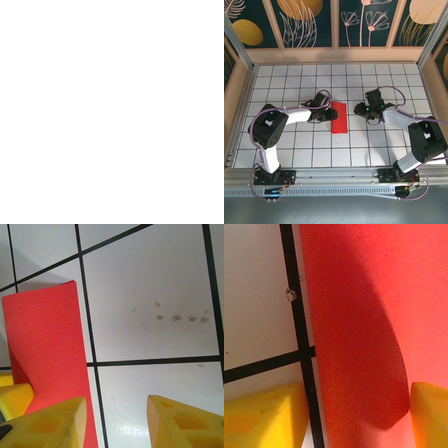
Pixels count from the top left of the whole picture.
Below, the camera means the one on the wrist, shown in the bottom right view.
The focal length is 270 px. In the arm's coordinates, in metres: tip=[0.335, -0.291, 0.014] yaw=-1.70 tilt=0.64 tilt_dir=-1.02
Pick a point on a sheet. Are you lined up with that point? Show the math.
Sheet: at (385, 255)
Spot straight below the gripper: (354, 394)
Gap right in the image: about 0.015 m
Gap up in the image: about 0.049 m
Image right, in the arm's axes = (cos(yaw), sin(yaw)) = (cos(-1.70), sin(-1.70)) = (-0.129, -0.992)
Image up, in the arm's axes = (-sin(yaw), cos(yaw)) = (0.992, -0.129)
Move = gap right * image right + gap up * image up = 0.015 * (-0.129, -0.992) + 0.049 * (0.992, -0.129) = (0.047, -0.021) m
New position = tip + move = (0.335, -0.291) + (0.047, -0.021) = (0.382, -0.312) m
Distance to move = sqrt(0.047^2 + (-0.021)^2) = 0.051 m
Lined up (within 0.02 m)? 0.051 >= 0.02, so no
